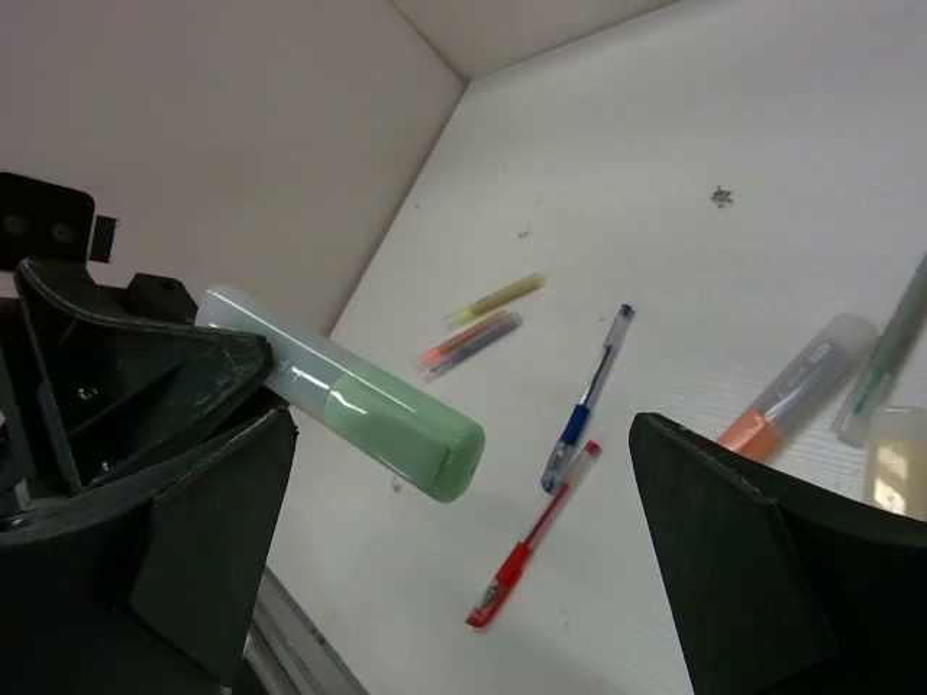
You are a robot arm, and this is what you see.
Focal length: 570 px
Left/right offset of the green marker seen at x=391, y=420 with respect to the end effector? Left: 0.017 m.
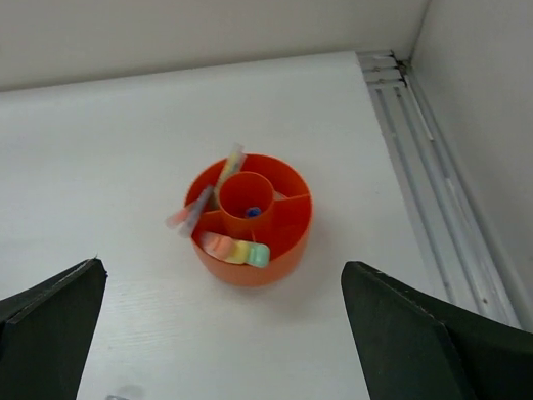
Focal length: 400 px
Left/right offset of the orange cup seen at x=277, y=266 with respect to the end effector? Right: 0.060 m.
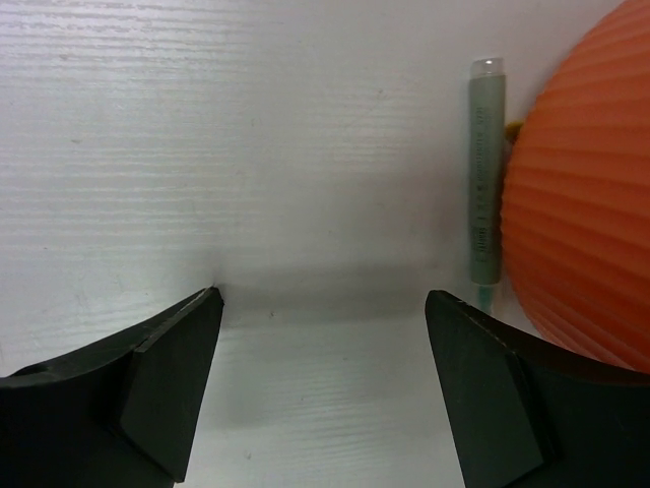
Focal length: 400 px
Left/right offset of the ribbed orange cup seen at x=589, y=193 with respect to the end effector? Right: 0.067 m.
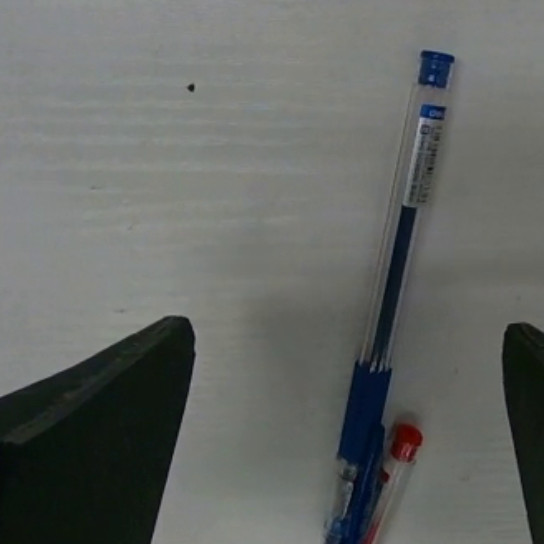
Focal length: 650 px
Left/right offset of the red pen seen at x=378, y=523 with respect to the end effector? Right: 0.009 m.
